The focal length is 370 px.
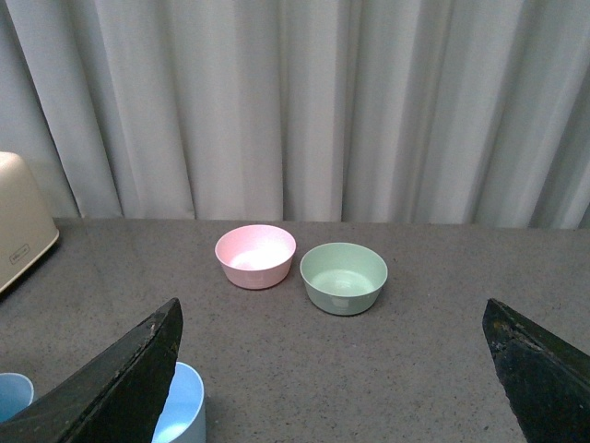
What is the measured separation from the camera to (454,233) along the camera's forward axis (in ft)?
2.206

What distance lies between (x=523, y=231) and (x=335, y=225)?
0.349m

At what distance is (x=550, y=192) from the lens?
702 millimetres

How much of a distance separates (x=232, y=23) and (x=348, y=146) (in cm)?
27.8

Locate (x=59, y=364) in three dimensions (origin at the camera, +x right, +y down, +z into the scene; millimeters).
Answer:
(-276, 161, 424)

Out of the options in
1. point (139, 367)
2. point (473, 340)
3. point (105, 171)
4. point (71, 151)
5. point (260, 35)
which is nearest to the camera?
point (139, 367)

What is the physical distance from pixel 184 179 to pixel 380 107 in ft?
1.237

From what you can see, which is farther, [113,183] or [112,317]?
[113,183]

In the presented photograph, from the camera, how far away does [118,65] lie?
56.0 centimetres

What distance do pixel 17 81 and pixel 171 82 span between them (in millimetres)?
246

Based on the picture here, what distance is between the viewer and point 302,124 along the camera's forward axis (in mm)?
636

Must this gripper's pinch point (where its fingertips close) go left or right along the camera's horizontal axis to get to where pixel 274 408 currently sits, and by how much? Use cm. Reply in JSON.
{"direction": "left", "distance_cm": 3.0}

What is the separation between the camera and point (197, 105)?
0.620 m

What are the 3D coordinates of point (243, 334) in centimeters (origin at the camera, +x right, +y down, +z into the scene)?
(-6.5, 13.6, 46.0)

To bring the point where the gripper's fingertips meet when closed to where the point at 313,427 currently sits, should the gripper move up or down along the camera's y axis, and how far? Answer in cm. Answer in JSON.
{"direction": "down", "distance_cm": 17.5}

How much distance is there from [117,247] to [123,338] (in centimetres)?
61.3

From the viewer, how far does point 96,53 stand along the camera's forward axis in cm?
57.6

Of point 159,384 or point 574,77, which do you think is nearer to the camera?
point 159,384

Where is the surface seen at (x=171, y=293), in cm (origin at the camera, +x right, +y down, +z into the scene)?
(-17.8, 9.7, 52.9)

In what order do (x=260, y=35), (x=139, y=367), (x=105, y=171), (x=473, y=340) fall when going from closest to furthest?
(x=139, y=367), (x=473, y=340), (x=260, y=35), (x=105, y=171)

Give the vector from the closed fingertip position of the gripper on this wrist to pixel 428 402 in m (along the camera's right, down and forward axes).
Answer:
(0.130, 0.161, 0.278)

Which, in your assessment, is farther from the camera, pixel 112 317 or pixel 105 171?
pixel 105 171

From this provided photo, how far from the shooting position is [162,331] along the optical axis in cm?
8.5

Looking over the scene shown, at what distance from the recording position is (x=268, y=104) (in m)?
0.606

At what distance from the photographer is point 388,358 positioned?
0.427 metres

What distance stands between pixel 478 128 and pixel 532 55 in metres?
0.134

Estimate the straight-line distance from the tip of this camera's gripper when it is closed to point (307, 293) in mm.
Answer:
410
